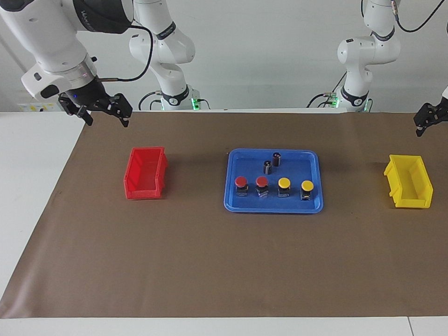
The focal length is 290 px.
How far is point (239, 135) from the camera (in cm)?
117.0
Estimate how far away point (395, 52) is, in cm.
111.9
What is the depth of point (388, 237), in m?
0.92
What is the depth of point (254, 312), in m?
0.79
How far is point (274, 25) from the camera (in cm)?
156.8
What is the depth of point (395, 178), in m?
0.98
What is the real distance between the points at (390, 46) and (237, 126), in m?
0.67
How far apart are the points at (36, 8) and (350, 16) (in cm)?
147.7
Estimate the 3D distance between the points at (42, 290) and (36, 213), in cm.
27.4
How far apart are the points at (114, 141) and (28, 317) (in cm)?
62.8
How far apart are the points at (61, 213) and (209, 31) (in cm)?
116.8
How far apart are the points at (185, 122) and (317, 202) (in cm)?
63.9
